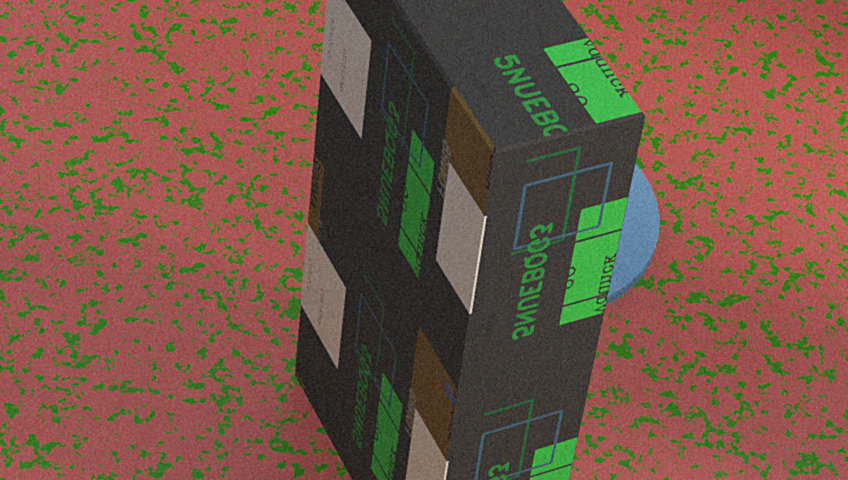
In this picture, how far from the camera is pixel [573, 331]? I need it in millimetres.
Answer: 642
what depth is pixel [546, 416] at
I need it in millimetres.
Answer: 663
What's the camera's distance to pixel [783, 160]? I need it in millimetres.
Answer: 844
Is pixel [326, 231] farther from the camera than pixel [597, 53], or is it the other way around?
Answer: pixel [326, 231]
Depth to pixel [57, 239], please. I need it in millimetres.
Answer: 789
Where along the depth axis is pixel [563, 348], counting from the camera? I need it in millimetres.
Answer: 645
